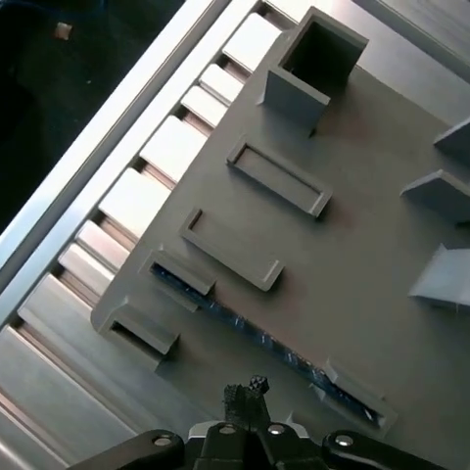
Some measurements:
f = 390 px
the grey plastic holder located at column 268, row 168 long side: 2 in
